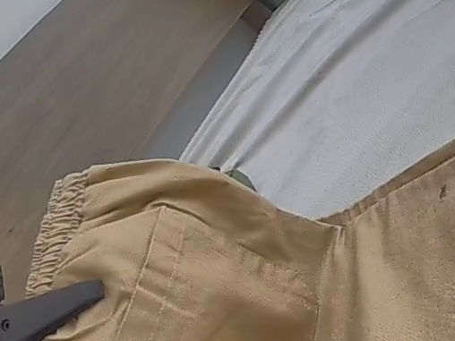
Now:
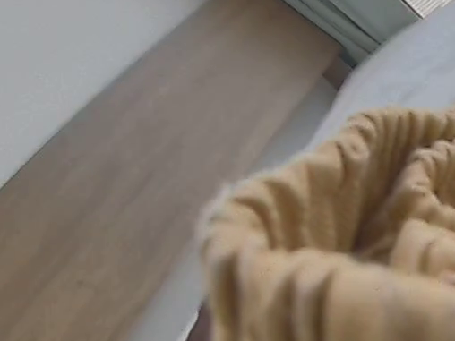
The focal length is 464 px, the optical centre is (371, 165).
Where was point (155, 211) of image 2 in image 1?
[80, 156]
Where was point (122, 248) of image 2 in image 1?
[49, 194]
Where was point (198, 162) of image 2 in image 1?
[120, 106]
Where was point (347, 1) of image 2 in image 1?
out of view
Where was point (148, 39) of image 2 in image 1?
out of view
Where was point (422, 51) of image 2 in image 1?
out of view
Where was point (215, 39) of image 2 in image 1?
out of view
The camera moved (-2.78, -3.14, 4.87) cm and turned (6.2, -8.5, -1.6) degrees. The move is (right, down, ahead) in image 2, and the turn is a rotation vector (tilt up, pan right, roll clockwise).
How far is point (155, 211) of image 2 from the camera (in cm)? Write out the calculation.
In image 1: (80, 156)
Lens distortion: too large to triangulate
Depth ≈ 96.4 cm
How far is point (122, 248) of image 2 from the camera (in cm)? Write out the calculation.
In image 1: (49, 194)
Lens distortion: too large to triangulate
Depth ≈ 89.5 cm
